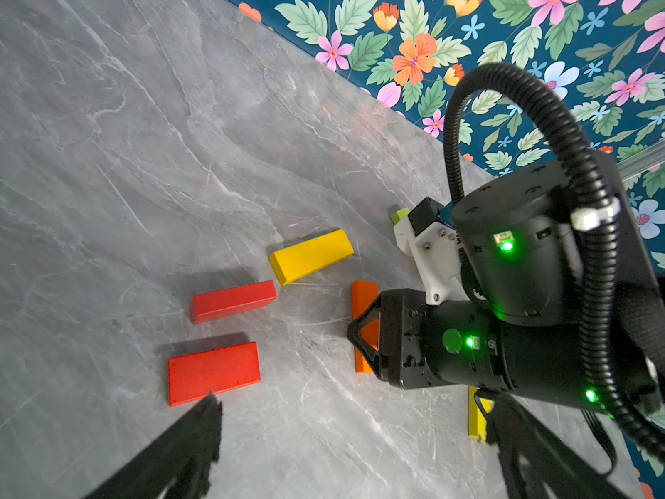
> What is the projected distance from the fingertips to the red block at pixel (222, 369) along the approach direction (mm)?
~87 mm
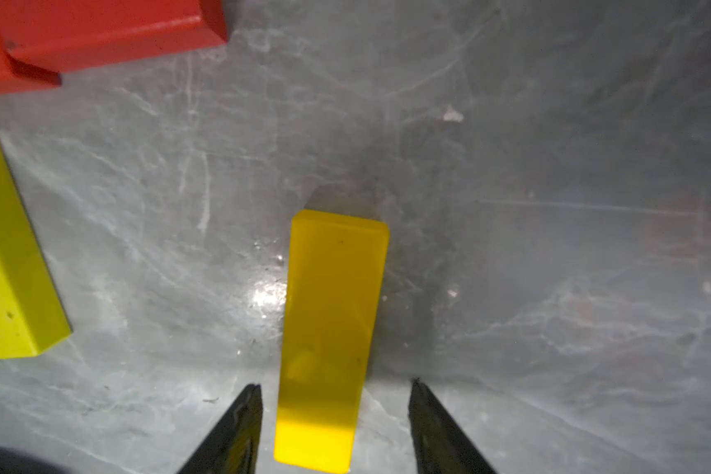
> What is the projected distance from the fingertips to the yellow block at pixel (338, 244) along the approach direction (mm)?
~11 mm
